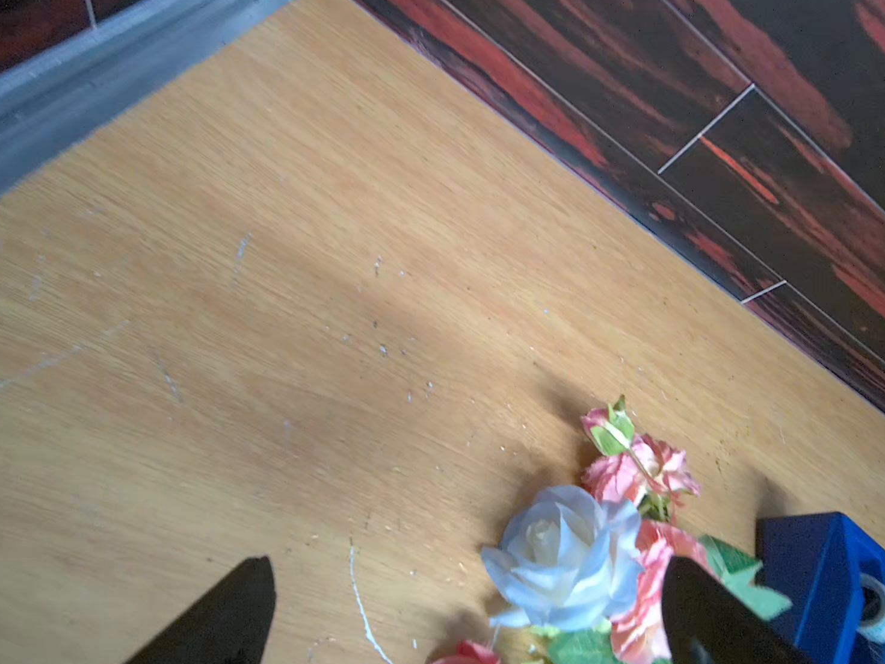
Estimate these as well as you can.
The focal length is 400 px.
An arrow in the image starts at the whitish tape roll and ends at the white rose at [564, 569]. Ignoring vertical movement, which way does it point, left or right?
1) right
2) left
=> 2
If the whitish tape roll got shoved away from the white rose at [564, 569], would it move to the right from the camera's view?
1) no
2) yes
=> 2
